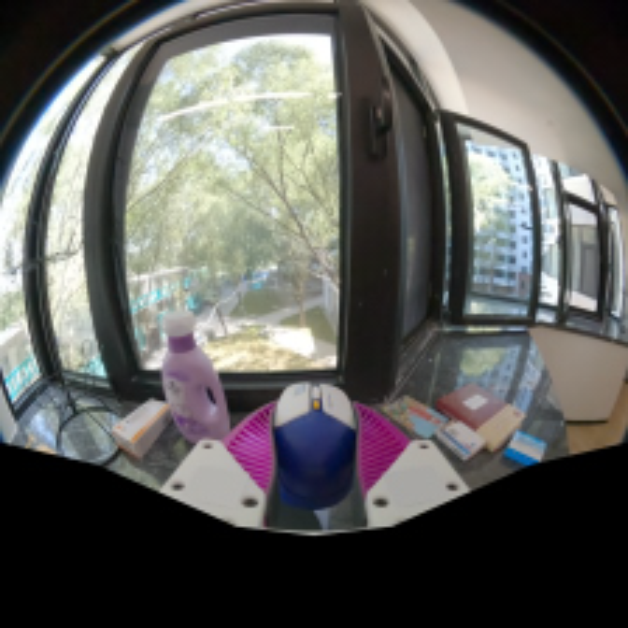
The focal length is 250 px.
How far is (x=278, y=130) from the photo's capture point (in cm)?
41.9

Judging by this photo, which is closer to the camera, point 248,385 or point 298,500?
point 298,500

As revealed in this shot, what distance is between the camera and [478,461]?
316 millimetres

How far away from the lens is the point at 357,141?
1.226ft

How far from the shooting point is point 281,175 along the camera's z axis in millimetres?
455

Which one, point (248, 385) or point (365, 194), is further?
point (248, 385)

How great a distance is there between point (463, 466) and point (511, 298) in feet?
3.817

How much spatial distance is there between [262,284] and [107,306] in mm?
387

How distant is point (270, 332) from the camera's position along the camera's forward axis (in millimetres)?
549

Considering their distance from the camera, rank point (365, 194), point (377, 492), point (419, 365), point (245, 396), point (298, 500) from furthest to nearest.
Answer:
point (419, 365) > point (245, 396) > point (365, 194) > point (298, 500) > point (377, 492)

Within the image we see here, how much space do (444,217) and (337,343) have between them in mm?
897

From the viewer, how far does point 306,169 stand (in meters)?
0.456

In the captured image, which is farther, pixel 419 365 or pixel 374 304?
pixel 419 365

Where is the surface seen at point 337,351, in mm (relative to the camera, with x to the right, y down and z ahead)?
(53, 88, 555)

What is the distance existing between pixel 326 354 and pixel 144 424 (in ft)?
1.461

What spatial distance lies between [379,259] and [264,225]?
9.61 inches

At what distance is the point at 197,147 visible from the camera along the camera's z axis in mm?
399

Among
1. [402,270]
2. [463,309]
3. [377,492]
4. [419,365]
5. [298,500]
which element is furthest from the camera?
[463,309]

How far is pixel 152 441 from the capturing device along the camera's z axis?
0.369m

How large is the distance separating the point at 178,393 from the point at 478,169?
57.60 inches

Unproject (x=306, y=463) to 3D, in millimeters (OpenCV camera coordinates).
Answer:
(-4, 76, 107)

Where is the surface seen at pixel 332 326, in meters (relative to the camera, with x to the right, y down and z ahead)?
(0.040, 0.030, 0.556)

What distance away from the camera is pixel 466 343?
0.890 m
